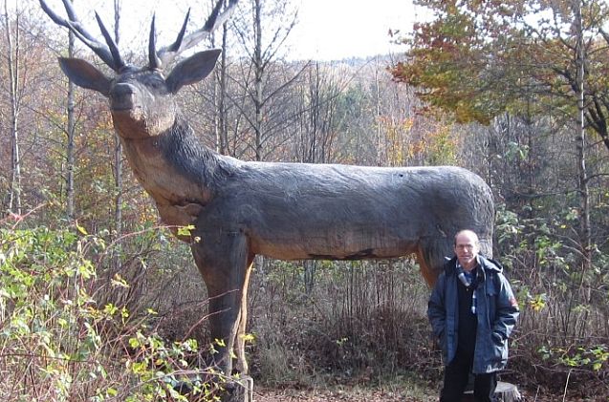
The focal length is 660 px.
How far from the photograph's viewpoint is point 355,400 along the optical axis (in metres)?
6.30

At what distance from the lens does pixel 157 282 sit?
726 cm

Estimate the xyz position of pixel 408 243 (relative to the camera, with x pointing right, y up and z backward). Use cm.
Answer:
(73, -30, -471)

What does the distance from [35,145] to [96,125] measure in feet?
6.46

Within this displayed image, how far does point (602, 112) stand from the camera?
1079 centimetres

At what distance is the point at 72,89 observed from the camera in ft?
31.5

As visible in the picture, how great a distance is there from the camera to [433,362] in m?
6.96

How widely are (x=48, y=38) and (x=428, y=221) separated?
9.74 m

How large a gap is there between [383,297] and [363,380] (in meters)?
0.97

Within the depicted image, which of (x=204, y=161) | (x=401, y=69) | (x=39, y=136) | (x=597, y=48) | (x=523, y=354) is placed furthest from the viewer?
(x=39, y=136)

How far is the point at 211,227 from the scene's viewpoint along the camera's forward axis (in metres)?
4.56

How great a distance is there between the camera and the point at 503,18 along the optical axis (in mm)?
10104

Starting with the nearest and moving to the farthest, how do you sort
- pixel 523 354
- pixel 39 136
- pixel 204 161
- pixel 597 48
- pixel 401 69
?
pixel 204 161 < pixel 523 354 < pixel 597 48 < pixel 401 69 < pixel 39 136

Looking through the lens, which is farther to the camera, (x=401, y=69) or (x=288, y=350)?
(x=401, y=69)

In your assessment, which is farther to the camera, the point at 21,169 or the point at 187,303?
the point at 21,169

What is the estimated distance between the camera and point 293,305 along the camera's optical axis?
8.25 m

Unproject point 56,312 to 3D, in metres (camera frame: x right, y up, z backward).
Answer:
(-1.14, -0.52, -3.04)

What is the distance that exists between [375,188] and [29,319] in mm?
2483

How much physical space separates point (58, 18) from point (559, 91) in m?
7.79

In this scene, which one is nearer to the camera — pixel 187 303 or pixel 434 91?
pixel 187 303

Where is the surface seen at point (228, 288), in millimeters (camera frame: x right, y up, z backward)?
(-520, -605, -4570)

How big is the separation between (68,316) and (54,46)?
1016 centimetres

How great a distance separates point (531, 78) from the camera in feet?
33.6
